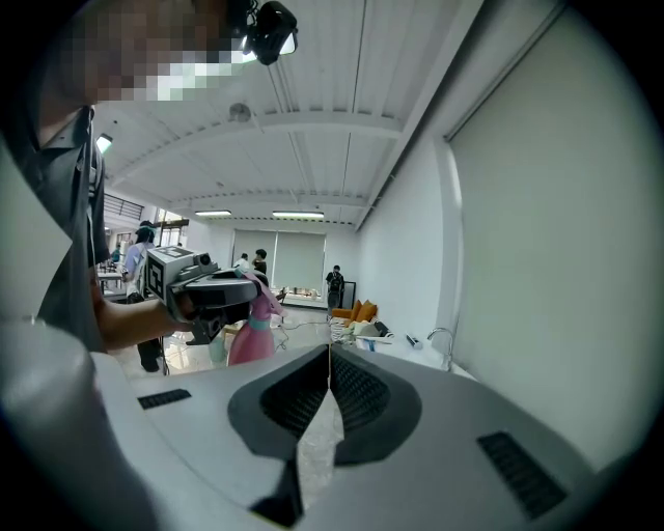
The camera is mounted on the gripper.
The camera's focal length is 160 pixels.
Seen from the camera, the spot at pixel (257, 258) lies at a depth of 301 cm.
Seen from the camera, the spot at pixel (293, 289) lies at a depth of 435 cm.
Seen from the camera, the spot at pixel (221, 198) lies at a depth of 293 cm.
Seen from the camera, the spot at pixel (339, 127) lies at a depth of 120 cm.
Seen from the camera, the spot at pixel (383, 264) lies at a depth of 223 cm.
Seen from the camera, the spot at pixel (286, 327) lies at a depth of 308 cm.
